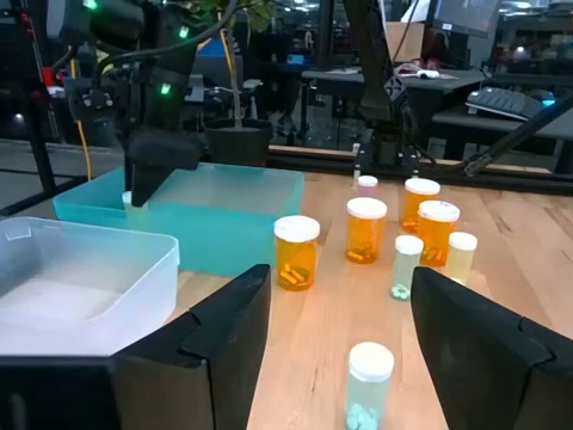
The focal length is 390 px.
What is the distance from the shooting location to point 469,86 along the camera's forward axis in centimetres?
109.3

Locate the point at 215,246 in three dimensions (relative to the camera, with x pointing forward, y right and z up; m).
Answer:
(0.397, -0.072, -0.032)

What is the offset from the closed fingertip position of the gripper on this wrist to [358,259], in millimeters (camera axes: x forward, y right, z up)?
(326, 66, -31)

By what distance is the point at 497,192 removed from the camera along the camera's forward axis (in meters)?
0.65

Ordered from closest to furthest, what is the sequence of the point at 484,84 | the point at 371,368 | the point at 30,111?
the point at 371,368 → the point at 484,84 → the point at 30,111

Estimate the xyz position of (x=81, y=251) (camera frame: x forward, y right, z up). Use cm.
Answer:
(38.5, -19.8, -3.6)

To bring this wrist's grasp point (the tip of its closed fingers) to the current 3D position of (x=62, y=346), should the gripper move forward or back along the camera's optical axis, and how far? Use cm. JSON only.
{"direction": "forward", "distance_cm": 14.9}

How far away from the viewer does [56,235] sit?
38.4 centimetres

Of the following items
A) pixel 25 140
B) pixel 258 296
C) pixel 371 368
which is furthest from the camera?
pixel 25 140

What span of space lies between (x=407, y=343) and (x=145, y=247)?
0.25m

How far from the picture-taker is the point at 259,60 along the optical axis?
3.10m

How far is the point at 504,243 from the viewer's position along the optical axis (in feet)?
1.59

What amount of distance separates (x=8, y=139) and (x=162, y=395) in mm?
4287

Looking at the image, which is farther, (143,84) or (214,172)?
(214,172)

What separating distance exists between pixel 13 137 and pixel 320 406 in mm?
4130

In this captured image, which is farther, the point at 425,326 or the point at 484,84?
the point at 484,84

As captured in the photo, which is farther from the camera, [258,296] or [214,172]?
[214,172]

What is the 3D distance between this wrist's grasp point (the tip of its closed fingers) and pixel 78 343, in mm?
220

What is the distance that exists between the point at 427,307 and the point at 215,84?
2061 mm

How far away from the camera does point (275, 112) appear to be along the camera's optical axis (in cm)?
326.8

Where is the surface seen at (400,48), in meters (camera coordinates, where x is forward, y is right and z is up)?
(1.160, 0.348, 0.507)

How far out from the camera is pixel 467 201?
612 mm

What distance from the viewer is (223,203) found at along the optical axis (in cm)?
56.0

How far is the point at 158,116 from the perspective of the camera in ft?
1.24

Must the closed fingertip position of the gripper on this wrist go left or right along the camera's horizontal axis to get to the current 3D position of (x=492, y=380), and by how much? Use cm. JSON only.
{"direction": "right", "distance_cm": 1.9}

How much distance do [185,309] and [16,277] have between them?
0.17m

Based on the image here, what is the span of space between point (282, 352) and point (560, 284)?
31.3 centimetres
